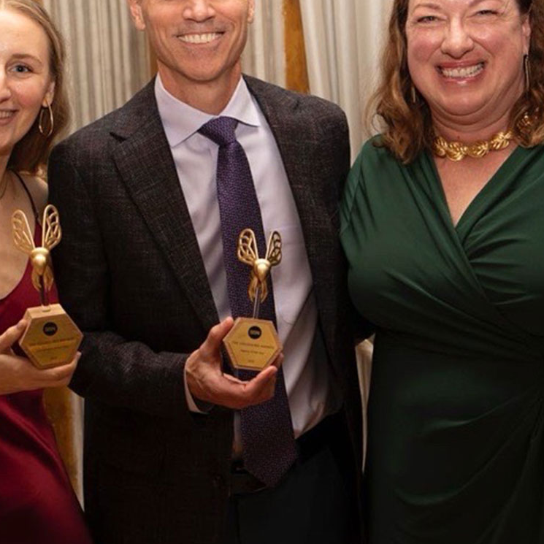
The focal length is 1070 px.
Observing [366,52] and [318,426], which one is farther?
[366,52]

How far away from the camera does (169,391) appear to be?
5.94 ft

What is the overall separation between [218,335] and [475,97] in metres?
0.61

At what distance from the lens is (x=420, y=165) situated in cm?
195

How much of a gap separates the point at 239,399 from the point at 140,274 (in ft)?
1.09

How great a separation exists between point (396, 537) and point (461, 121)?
760 millimetres

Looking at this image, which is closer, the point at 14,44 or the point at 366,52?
the point at 14,44

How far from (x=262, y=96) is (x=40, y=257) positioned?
596 millimetres

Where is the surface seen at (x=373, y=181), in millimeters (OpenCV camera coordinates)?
(188, -168, 1989)

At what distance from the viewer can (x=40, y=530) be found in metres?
1.92

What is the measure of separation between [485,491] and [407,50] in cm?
80

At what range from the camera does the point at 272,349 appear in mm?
1668

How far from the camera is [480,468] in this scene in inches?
73.1

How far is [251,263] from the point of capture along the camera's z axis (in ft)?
6.01

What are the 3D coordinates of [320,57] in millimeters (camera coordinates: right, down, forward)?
(138, -604, 3025)

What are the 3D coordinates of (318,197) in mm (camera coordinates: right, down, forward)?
(86, -139, 1997)

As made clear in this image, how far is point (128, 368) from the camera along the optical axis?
184 cm

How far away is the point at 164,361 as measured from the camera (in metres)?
1.83

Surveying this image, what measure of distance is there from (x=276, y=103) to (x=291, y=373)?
0.52 m

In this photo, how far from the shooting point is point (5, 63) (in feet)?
6.23
